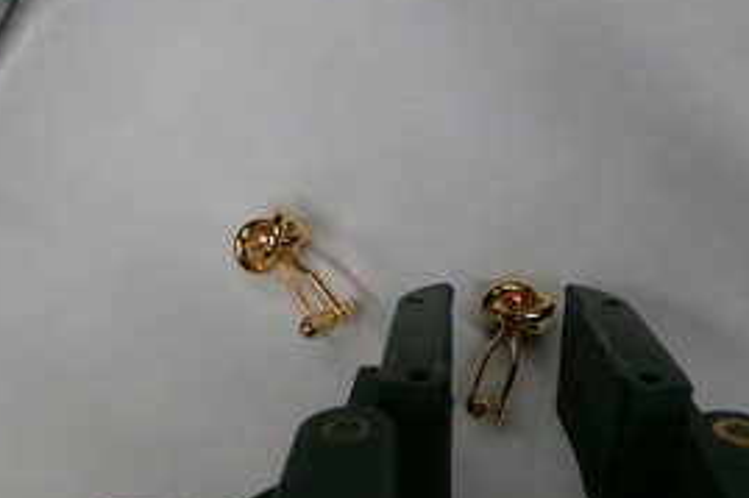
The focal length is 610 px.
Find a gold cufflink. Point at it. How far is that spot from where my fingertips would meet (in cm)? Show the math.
Where the fingertips would meet: pixel (503, 349), depth ≈ 11.2 cm
Gold cufflink: pixel (271, 237), depth ≈ 10.8 cm
Forward = object depth − fingertip depth = 10.8 − 11.2 = -0.4 cm
Right of the fingertips ≈ -4.2 cm
Down from the fingertips ≈ -2.0 cm
Total distance = √(forward² + right² + down²) = √((-0.4)² + (-4.2)² + (-2.0)²) = 4.7 cm
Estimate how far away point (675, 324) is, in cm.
11.5
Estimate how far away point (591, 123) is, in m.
0.113
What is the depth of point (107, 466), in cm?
12.6
